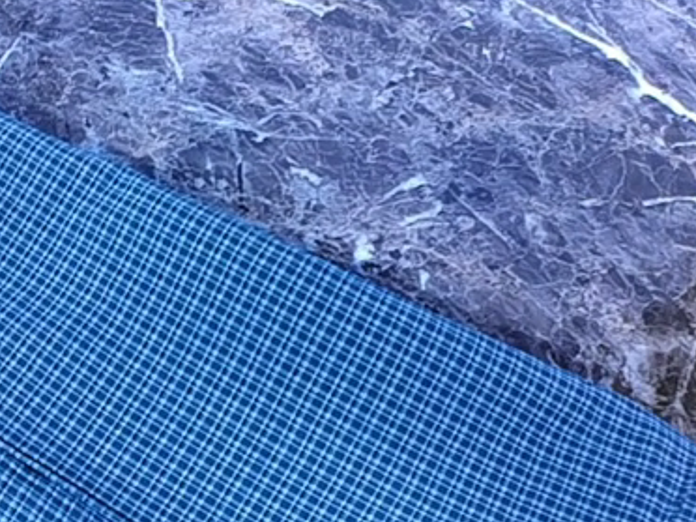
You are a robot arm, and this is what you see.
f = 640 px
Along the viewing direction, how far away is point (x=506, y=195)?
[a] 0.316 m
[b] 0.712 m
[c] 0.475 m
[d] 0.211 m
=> a
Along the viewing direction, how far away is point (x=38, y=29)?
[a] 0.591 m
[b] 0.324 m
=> b
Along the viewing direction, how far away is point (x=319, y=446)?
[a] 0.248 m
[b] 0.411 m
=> a
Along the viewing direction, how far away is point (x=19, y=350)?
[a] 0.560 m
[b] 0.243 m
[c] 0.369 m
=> b
